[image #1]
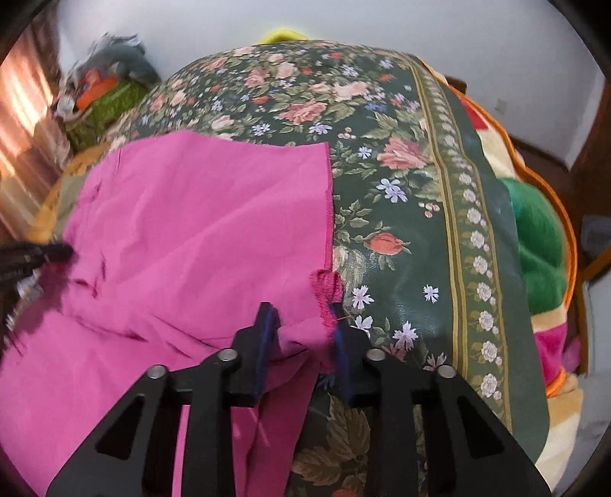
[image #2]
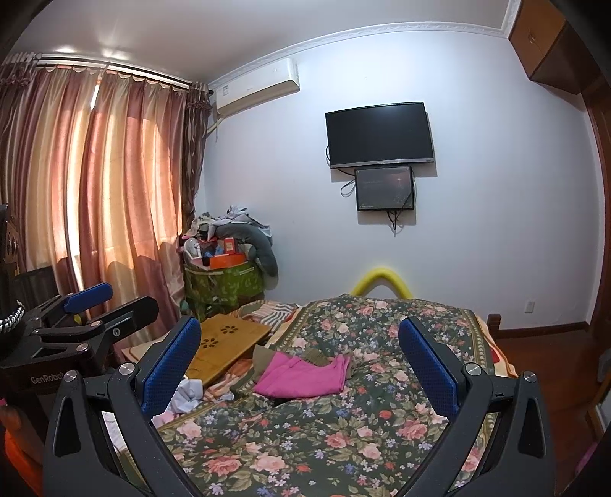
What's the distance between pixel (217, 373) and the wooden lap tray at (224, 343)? 18.9 cm
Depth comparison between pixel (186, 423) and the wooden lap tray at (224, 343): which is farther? the wooden lap tray at (224, 343)
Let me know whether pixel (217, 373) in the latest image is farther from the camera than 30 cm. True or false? true
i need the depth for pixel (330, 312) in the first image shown 10.6 cm
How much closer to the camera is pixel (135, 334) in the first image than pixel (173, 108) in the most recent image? 165.8 cm
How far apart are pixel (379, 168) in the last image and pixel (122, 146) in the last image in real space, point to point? 197.1 cm
